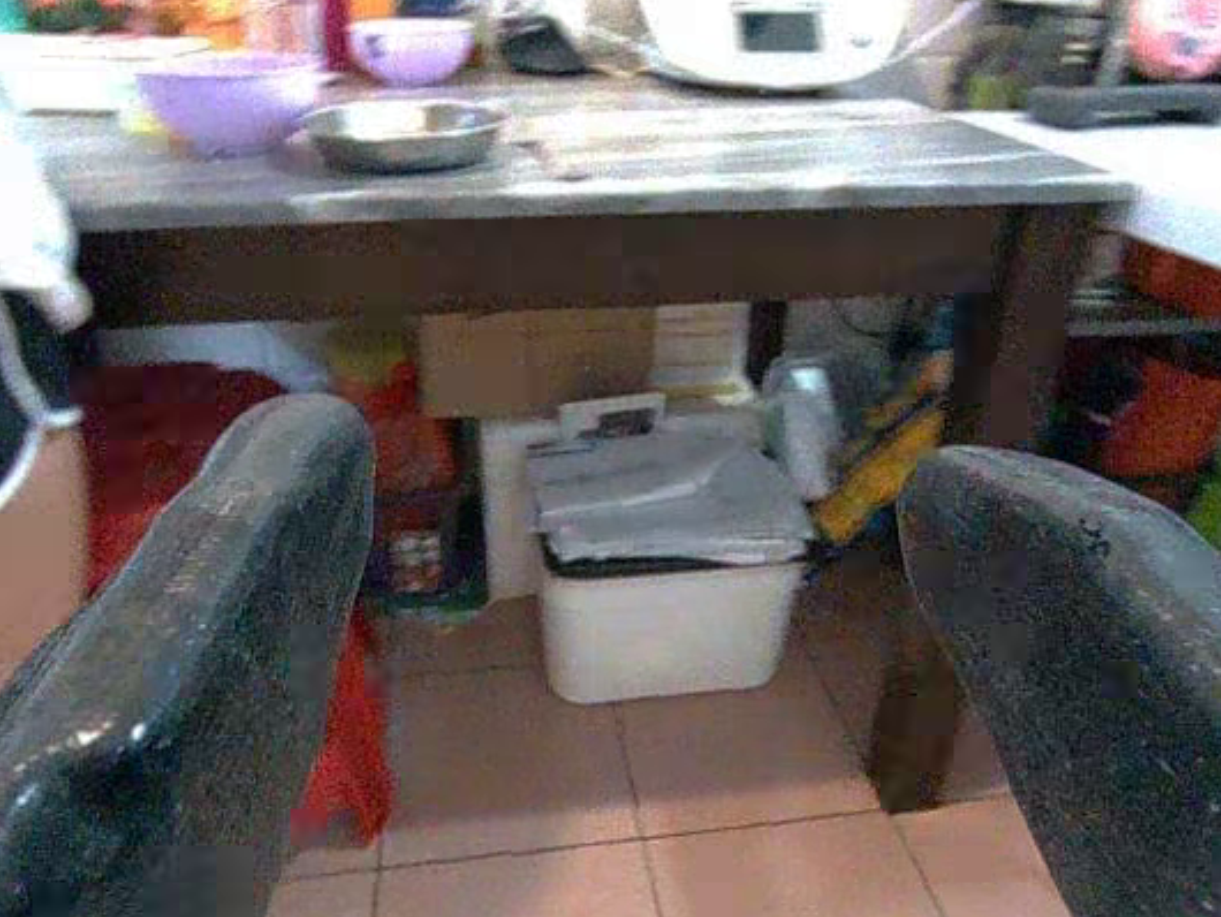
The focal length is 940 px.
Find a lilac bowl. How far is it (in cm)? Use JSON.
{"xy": [254, 104], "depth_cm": 68.4}
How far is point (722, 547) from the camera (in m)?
1.068
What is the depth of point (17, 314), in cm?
51.0
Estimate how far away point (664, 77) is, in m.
1.102
